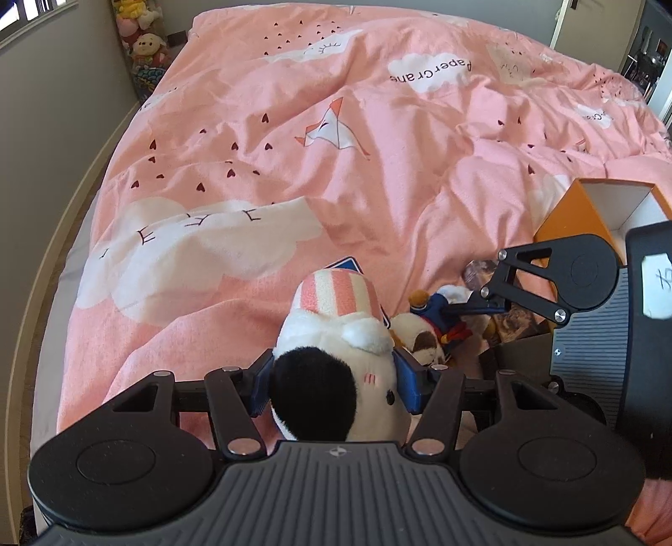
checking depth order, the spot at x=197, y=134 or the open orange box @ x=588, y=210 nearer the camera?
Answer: open orange box @ x=588, y=210
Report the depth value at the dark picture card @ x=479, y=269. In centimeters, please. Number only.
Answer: 28.5
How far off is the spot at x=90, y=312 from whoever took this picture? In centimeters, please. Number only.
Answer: 17.7
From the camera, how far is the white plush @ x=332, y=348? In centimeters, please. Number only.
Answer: 12.9
